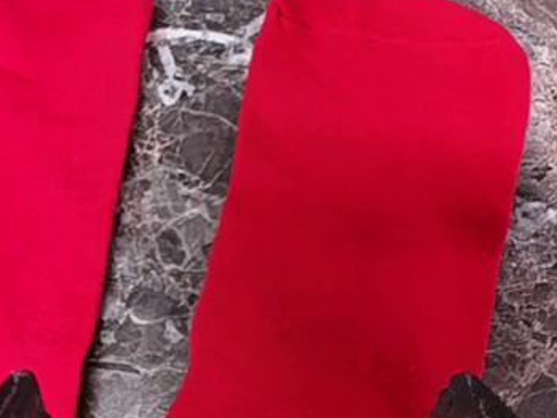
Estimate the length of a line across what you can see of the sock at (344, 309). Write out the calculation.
Real size ≈ 7.7 cm
Edge pixels: (208, 277), (485, 343)
Size in the image = √((485 - 208)² + (343 - 277)²) = 285 px
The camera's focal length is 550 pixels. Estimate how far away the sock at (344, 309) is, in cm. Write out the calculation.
Depth = focal length × real size / size in the image = 550 × 7.7 / 285 = 14.9 cm
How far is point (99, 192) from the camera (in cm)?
16.0
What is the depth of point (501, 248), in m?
0.14
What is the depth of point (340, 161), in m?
0.15
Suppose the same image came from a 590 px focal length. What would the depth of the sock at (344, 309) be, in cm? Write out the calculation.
Depth = focal length × real size / size in the image = 590 × 7.7 / 285 = 15.9 cm
